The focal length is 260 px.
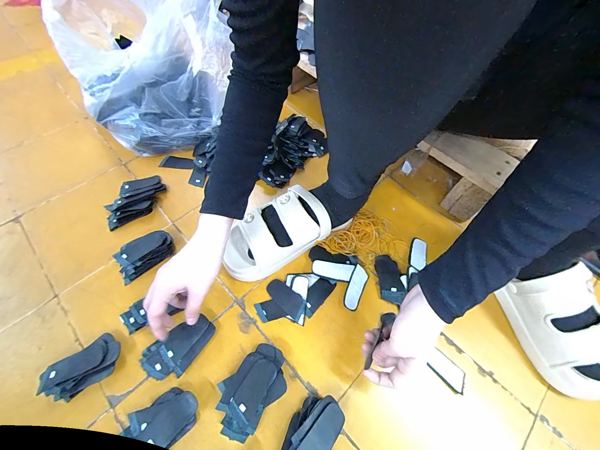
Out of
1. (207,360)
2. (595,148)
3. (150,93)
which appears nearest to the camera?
(595,148)

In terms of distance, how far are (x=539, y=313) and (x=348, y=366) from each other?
0.277m

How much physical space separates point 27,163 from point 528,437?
3.291 feet

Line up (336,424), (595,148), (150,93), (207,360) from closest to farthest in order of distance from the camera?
(595,148) → (336,424) → (207,360) → (150,93)

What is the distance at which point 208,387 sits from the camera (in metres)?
0.351

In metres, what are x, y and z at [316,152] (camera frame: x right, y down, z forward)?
(0.037, -0.165, 0.583)

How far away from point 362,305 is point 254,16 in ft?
1.349

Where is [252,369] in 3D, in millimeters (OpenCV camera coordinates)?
(-63, 191, 339)

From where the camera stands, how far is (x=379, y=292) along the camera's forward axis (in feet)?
1.409

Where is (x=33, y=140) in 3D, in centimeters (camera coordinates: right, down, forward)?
(-60.6, -19.2, 58.4)

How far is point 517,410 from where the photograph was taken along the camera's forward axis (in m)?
0.351

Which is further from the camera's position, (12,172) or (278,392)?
(12,172)

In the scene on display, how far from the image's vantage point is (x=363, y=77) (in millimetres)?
290

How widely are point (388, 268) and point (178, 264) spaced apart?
32.8 centimetres

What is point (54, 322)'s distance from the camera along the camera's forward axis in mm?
386

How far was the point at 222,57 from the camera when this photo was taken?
1.652 feet

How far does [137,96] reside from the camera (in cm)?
52.4

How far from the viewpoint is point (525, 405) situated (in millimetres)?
354

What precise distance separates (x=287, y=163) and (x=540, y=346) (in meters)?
0.509

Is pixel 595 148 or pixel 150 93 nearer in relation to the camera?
pixel 595 148

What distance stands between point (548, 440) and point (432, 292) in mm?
284

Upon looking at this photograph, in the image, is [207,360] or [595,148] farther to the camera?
[207,360]

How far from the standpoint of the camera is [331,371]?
366mm
